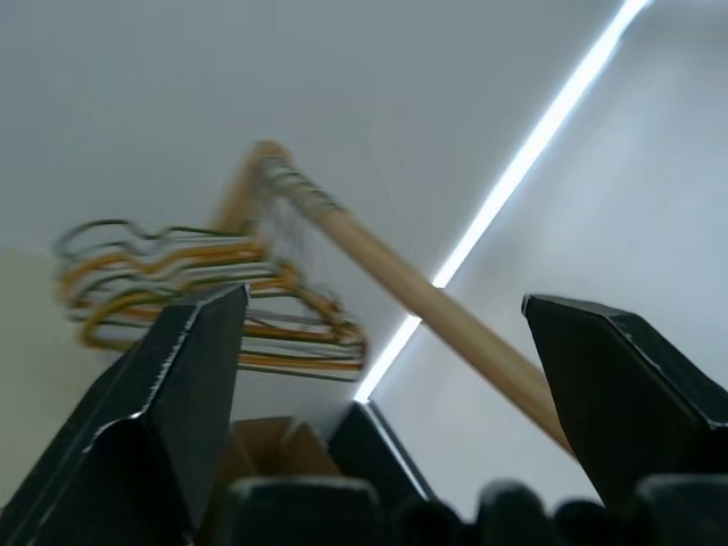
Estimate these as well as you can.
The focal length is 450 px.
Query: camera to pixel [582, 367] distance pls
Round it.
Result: Its depth is about 8 cm.
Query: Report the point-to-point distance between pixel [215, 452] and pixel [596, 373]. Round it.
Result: About 7 cm.
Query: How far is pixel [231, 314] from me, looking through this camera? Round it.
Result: Estimated at 10 cm.
